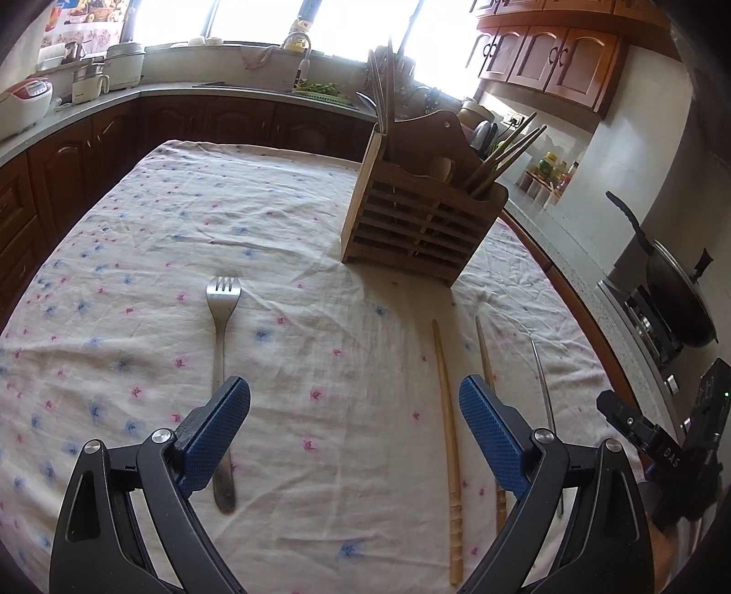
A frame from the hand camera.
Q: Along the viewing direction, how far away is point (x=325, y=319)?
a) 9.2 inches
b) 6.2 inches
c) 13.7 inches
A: a)
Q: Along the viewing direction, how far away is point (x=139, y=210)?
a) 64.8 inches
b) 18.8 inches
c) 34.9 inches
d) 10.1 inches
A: d)
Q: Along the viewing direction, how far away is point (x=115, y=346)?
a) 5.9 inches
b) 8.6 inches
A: a)
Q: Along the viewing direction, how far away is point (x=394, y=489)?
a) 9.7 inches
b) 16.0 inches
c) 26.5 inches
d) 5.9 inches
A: d)
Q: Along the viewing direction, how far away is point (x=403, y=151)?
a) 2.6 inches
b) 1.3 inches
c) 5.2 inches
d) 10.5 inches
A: d)
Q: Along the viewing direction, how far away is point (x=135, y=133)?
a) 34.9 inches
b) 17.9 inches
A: a)
